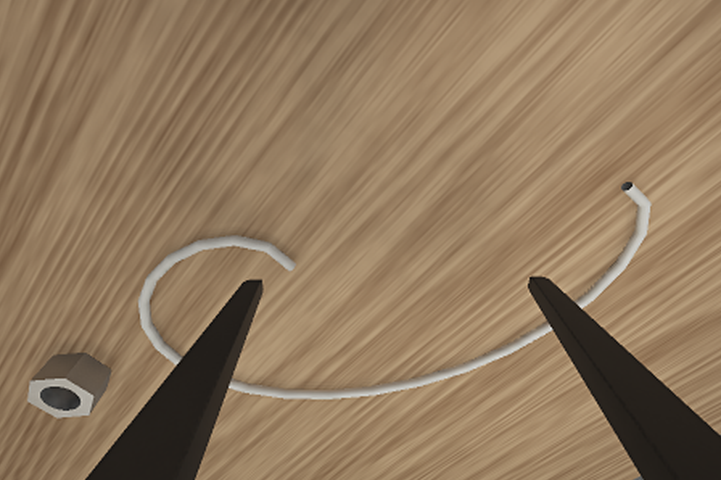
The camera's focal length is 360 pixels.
Side of the nut seen at <74, 377> with respect to the end effector: left or right?
Answer: Left
Side of pixel <420, 347> with respect to the end effector: left or right?
Answer: Right
Distance the end effector must still advance to draw even with the nut seen at <74, 377> in centimeters?
Answer: 1.8cm
How much more forward travel do the fingers need to be level with pixel <420, 347> in centimeters?
Answer: 3.4cm
